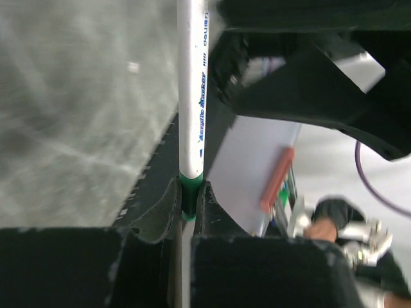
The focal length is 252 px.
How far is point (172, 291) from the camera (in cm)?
6.7
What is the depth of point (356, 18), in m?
0.077
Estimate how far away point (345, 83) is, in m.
0.170
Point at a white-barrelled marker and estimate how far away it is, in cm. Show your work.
Location: (191, 96)
Endpoints: (179, 110), (205, 110)
Apparent span = 205 − 179 = 26 px
Real span ≈ 1.2 cm
Distance from the camera = focal length × real span ÷ apparent span = 252 × 1.2 ÷ 26 = 11.6 cm
